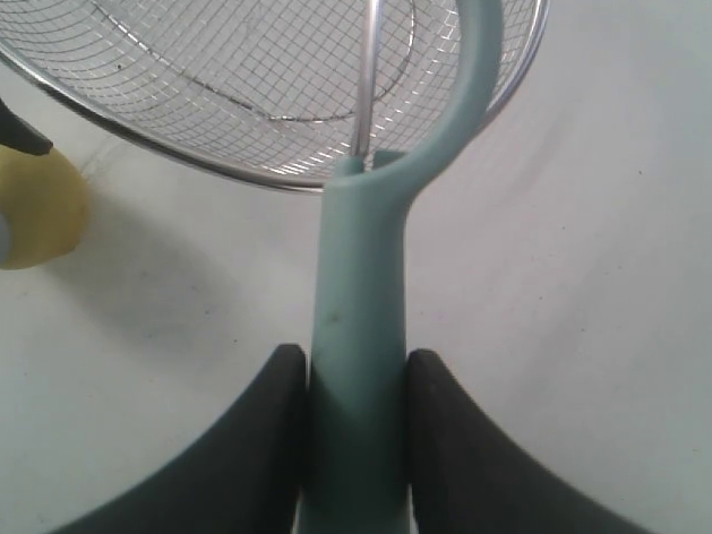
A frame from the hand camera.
Query: What depth does the camera see point (443, 317) at in centimeters? Roughly is fine.
Result: 28
Query: Can you tell how far point (637, 365) is from the camera in centimeters? Roughly is fine.
Result: 28
Query: Ranking point (470, 87) and point (565, 194) by distance from the camera, which comes out farther?
Result: point (565, 194)
Query: What's the straight distance from point (470, 87) over to point (302, 263) in centimeters? Roughly is fine.
Result: 17
Query: Depth estimate for point (310, 375), please. I need it in centimeters. Roughly is fine.
Result: 11
Query: Let me know the depth of point (54, 381). I need it in centimeters. Roughly is fine.
Result: 27
Query: Quick check: how far is point (637, 365) from point (310, 375) in centimeters? Roughly is fine.
Result: 23
Query: distance from camera to point (302, 263) in centimeters? Roughly is fine.
Result: 28
